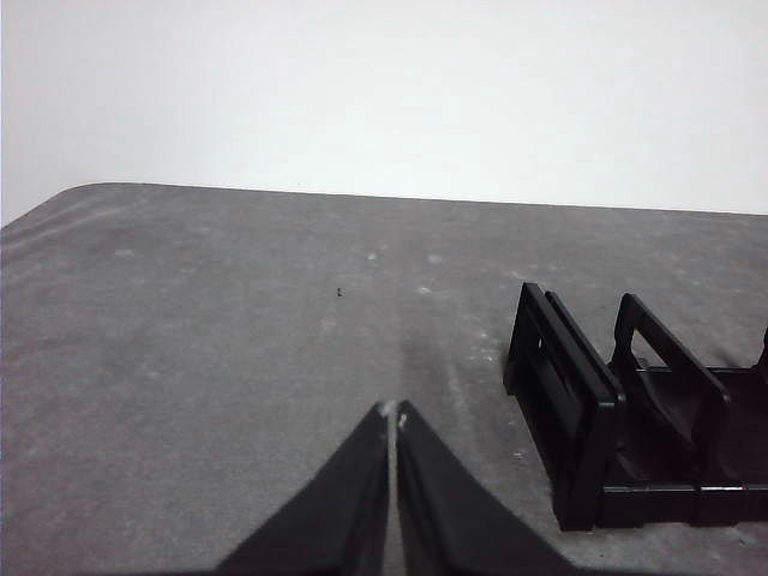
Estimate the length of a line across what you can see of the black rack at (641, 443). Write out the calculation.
Physical size ≈ 13.3 cm
Opposite edges: (636, 297), (636, 525)
Size in pixels = 525 - 297 = 228 px
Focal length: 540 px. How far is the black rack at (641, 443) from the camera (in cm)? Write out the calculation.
Distance from the camera = focal length * physical size / size in pixels = 540 * 13.3 / 228 = 31.5 cm
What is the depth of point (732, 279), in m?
0.559
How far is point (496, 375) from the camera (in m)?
0.385
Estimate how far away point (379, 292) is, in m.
0.486
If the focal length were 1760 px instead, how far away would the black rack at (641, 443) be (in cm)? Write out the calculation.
Distance from the camera = focal length * physical size / size in pixels = 1760 * 13.3 / 228 = 102.7 cm
